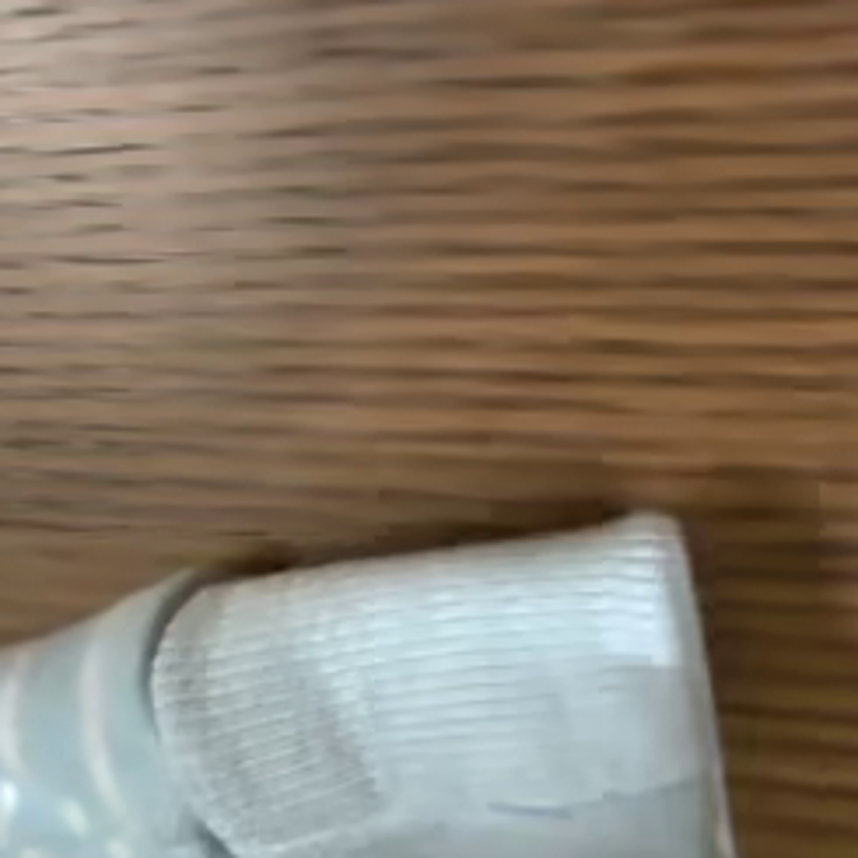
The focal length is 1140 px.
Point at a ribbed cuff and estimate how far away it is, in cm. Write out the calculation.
Pixel: (421, 691)
Opposite edges: (164, 742), (697, 654)
Apparent size = √((697 − 164)² + (742 − 654)²) = 540 px
Physical size ≈ 4.1 cm
Depth = focal length × physical size ÷ apparent size = 1140 × 4.1 ÷ 540 = 8.7 cm
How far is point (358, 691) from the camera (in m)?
0.083
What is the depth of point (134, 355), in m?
0.087
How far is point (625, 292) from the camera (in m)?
0.072
